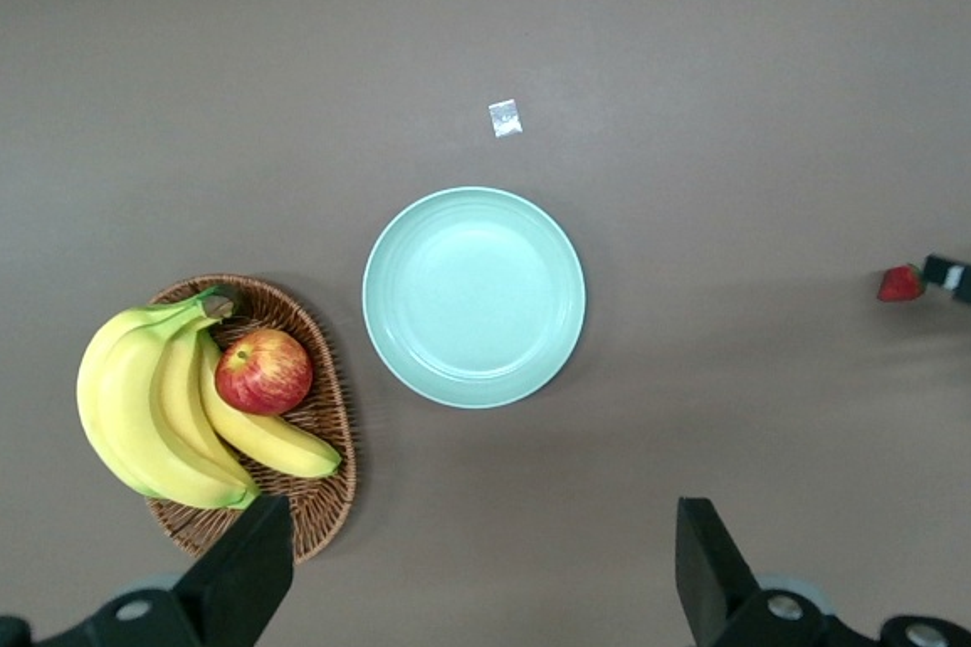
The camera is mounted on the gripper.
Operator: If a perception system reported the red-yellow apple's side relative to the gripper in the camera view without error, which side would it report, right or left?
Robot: left
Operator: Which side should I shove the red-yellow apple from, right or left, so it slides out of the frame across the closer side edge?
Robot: right
